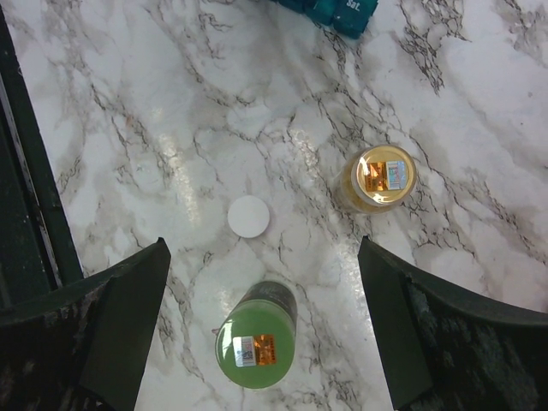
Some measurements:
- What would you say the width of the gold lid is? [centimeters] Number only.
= 3.9
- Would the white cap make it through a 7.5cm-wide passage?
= Yes
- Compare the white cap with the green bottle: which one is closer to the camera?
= green bottle
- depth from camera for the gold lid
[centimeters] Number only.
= 21.4
